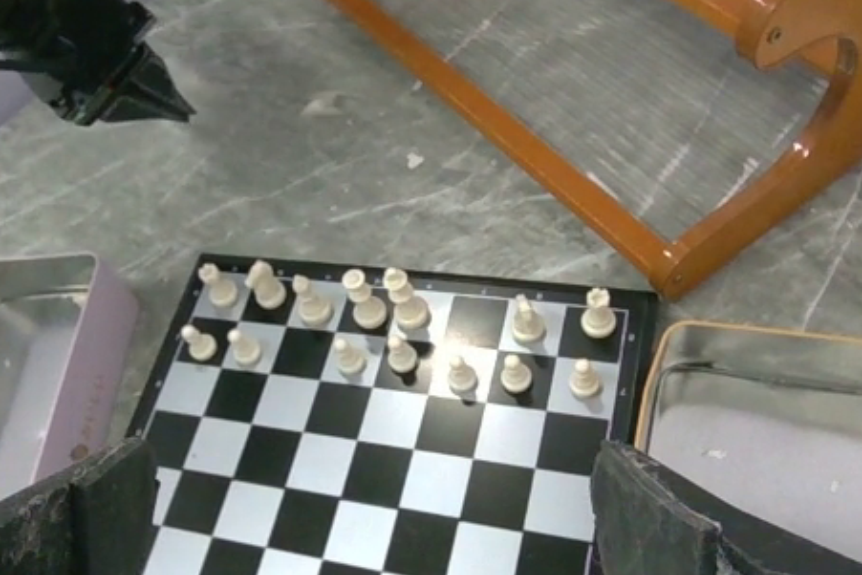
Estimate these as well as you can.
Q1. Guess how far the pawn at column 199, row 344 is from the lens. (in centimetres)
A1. 48.7 cm.

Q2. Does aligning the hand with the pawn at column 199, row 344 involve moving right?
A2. No.

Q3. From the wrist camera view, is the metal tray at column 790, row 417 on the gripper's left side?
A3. No.

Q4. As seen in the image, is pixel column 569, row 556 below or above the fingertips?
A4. Below.

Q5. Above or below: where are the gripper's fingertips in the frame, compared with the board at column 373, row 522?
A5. Above.

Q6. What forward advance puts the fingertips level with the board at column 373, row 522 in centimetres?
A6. 12.4 cm.

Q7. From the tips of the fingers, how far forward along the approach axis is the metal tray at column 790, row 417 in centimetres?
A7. 15.9 cm.

